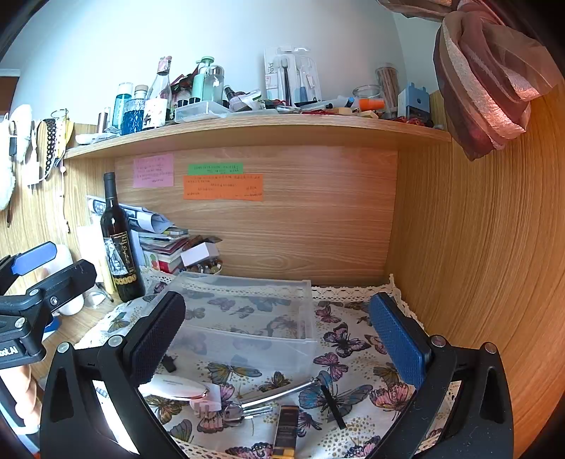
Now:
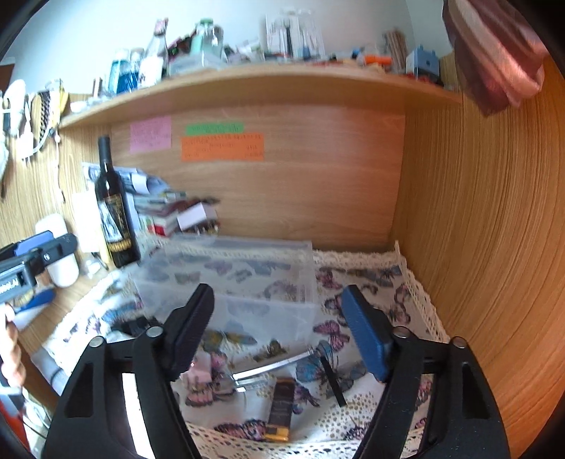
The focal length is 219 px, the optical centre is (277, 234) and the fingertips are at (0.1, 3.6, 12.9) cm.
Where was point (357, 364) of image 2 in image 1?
[355, 391]
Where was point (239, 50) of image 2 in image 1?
[241, 98]
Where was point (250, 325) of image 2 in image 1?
[254, 359]
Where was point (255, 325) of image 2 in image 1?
[259, 359]
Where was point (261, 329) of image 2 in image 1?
[265, 363]
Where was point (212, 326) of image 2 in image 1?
[218, 360]
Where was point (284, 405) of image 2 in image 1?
[289, 429]
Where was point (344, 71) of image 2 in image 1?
[340, 120]
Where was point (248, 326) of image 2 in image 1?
[253, 359]
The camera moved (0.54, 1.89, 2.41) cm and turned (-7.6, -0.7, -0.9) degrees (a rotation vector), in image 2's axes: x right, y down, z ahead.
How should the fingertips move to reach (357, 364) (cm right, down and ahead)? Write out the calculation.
Match in image 1: (355, 391)
Lens distortion: too large to triangulate
Depth by eye: about 21.4 cm
Right of the camera: about 9.6 cm
Down from the camera: about 15.5 cm
Offset = (right, down, depth) - fingertips = (9.6, 15.5, 21.4) - (0.1, 3.6, 12.9) = (9.5, 11.9, 8.5) cm
If I closed now, would that point be between the fingertips? no
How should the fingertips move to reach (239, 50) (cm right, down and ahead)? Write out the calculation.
Match in image 1: (241, 98)
Lens distortion: too large to triangulate
Depth by eye: about 19.1 cm
Right of the camera: about -4.6 cm
Down from the camera: about -22.1 cm
Offset = (right, down, depth) - fingertips = (-4.6, -22.1, 19.1) - (0.1, 3.6, 12.9) = (-4.7, -25.7, 6.2) cm
If I closed now, would that point be between the fingertips? no
